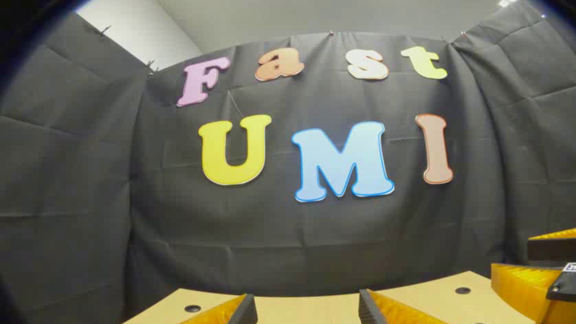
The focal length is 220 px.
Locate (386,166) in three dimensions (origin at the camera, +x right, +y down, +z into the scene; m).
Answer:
(0.410, 0.010, 0.855)

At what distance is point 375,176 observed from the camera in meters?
0.852

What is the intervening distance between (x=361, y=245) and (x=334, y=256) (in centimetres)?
12.7

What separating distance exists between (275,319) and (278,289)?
31.0 cm

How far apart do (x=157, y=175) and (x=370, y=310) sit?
1.159 m

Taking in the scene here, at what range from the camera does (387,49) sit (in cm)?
101.6

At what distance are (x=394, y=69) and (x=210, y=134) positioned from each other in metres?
1.001

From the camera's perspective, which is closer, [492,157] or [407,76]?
[492,157]

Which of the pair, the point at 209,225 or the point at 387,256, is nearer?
the point at 387,256

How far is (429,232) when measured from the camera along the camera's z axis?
2.459ft

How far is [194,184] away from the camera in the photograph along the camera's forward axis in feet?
3.149

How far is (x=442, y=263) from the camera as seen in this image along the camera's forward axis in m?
0.702

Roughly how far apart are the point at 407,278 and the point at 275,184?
750mm

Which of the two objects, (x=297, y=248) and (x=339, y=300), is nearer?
(x=339, y=300)

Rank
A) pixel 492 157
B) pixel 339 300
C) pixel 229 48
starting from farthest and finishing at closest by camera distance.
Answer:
pixel 229 48 > pixel 492 157 > pixel 339 300

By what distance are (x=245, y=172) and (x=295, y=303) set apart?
63.4 cm

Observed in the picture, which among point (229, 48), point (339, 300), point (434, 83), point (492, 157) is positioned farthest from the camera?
point (229, 48)

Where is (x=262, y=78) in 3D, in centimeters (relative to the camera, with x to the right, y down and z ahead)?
(-13.6, -49.7, 106.5)

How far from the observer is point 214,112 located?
1.046 metres

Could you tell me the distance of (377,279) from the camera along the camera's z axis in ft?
2.443

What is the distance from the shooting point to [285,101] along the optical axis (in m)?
1.013

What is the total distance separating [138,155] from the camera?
3.413ft

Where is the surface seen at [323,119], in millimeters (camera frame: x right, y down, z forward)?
(155, -222, 970)
